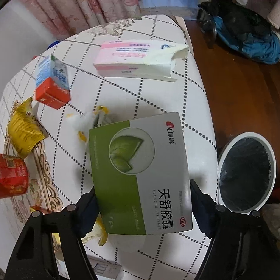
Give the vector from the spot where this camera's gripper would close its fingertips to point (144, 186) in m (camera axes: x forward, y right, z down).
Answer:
(-0.045, -0.004, -0.013)

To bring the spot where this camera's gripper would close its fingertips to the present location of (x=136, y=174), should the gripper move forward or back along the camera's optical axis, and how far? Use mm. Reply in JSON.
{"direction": "back", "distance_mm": 44}

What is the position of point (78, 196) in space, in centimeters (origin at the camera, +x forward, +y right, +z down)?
(15.5, -8.4, 7.6)

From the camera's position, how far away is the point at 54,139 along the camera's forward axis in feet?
0.57

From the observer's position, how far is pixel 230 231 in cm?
4.5

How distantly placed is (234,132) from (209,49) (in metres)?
0.55

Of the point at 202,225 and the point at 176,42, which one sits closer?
the point at 202,225

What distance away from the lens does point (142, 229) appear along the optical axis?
0.256 ft

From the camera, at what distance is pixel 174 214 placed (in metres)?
0.08

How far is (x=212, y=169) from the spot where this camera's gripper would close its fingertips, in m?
0.08

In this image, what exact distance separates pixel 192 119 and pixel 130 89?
85 mm

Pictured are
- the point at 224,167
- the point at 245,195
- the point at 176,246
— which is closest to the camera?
the point at 176,246

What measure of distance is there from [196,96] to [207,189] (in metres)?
0.11

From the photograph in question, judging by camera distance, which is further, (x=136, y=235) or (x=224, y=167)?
(x=224, y=167)

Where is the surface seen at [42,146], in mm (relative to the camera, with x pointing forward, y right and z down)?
(176, -161, 9)

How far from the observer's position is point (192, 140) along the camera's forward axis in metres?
0.14

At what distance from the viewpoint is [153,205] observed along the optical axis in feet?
0.26

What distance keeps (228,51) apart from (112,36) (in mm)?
862

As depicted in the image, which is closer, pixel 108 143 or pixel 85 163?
pixel 108 143

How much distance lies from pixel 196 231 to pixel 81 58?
0.32 meters

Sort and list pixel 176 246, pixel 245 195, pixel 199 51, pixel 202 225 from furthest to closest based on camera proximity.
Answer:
pixel 199 51 → pixel 245 195 → pixel 176 246 → pixel 202 225

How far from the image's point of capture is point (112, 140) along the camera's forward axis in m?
0.09

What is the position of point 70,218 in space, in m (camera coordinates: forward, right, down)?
(0.064, -0.044, 0.048)

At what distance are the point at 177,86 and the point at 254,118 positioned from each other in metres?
0.69

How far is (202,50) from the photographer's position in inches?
24.35

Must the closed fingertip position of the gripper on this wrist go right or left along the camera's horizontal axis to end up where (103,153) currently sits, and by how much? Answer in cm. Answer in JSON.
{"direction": "left", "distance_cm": 3.2}

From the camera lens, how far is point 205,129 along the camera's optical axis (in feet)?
0.46
